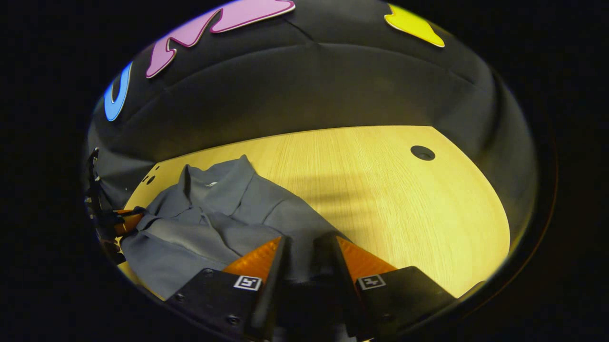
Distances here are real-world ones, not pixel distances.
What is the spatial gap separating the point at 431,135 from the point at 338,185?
0.975 ft

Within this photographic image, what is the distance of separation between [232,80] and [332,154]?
0.836ft

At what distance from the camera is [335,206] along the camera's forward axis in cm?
18.8

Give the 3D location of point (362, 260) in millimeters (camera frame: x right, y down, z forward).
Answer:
(41, 69, 88)

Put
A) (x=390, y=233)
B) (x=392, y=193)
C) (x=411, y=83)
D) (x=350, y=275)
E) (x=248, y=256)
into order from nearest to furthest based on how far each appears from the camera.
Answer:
(x=350, y=275) < (x=248, y=256) < (x=390, y=233) < (x=392, y=193) < (x=411, y=83)

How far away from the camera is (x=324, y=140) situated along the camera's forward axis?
30.3 centimetres

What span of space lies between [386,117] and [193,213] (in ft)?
1.51

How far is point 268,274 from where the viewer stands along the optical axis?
0.08 meters

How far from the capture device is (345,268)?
0.08 metres

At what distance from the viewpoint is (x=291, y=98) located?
268 millimetres

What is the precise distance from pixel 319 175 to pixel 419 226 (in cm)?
16.5

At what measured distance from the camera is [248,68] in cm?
19.7

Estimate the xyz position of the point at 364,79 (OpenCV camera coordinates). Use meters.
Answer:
(0.113, -0.209, 0.221)

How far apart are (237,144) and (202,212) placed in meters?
0.23

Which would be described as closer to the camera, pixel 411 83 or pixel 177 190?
pixel 411 83

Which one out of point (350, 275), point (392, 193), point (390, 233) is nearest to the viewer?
point (350, 275)

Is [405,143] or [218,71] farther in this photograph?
[405,143]

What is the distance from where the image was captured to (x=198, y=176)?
0.27 meters

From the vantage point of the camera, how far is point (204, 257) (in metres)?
0.14

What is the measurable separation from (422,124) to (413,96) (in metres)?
0.10

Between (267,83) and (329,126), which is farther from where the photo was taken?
(329,126)

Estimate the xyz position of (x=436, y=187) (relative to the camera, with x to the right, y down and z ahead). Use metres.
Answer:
(0.194, 0.020, 0.165)

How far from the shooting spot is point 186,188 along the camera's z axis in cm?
25.2
